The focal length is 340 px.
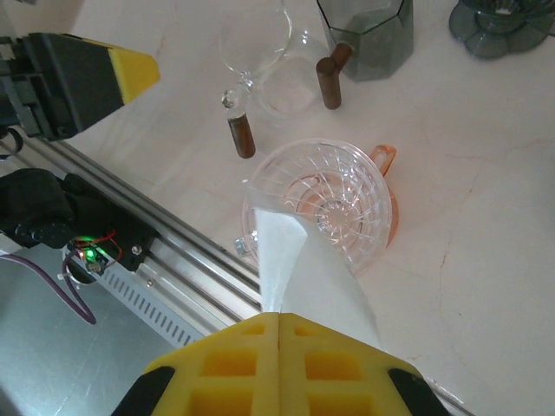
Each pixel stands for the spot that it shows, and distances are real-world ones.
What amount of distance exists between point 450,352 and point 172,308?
0.337 m

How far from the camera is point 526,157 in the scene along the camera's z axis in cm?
32.9

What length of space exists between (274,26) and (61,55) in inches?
12.01

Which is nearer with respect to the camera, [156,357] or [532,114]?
[532,114]

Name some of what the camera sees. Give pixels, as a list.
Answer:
- coffee filter (301,264)
- dripper (338,199)

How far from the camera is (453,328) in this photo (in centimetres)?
33.9

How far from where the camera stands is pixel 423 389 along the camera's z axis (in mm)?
57

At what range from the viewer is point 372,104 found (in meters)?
0.387

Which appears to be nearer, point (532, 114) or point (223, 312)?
point (532, 114)

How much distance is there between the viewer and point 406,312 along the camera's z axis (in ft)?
1.169

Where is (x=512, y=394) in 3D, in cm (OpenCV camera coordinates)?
(22.3, 17.6, 31.8)

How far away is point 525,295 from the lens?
32.0 cm

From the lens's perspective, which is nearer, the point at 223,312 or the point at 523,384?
the point at 523,384

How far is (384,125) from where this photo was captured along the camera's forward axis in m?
0.380

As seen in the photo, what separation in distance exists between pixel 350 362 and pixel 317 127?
1.191ft

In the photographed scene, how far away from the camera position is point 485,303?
331mm

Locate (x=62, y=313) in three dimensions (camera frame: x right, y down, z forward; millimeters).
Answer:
(-334, 165, 528)

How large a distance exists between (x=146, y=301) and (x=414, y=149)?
1.301 feet
